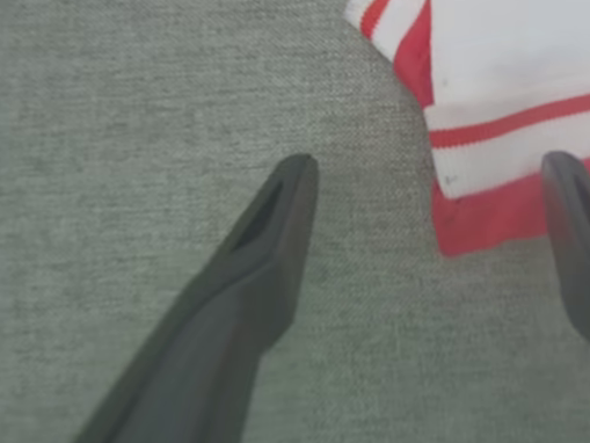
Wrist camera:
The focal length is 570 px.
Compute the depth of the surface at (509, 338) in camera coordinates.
~12.4cm
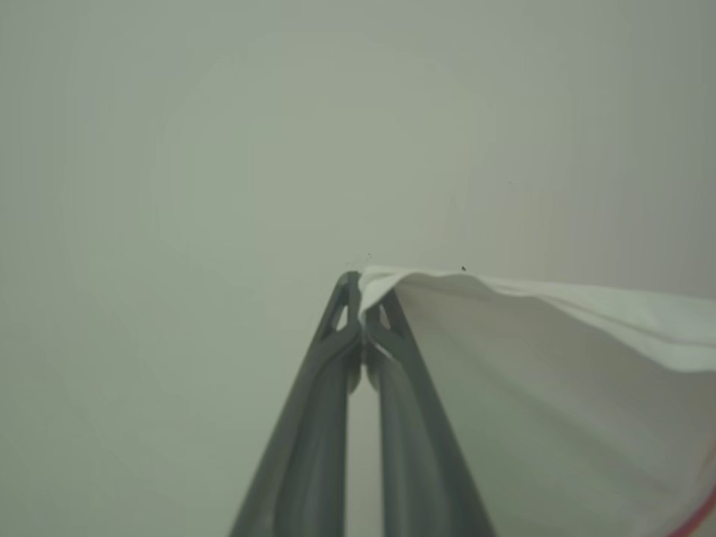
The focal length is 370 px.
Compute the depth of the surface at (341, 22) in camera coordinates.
~30.2cm
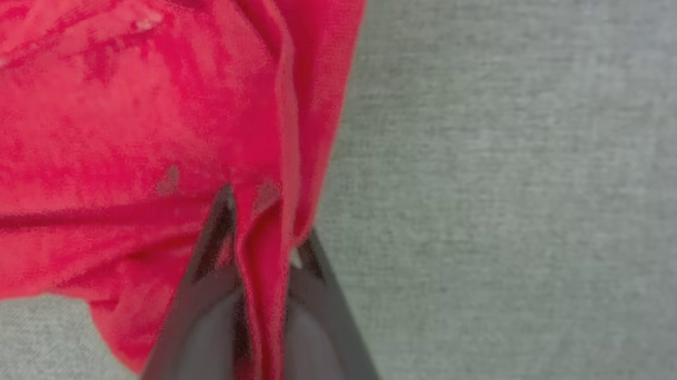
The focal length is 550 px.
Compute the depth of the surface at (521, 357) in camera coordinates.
~13.7cm
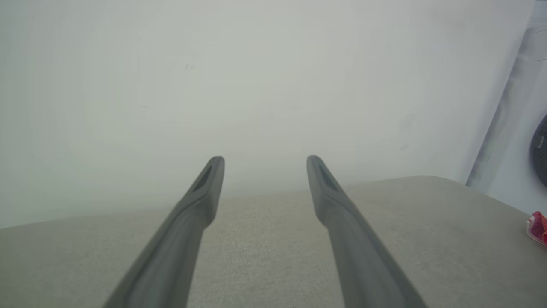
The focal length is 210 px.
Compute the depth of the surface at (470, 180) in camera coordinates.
~100.6cm
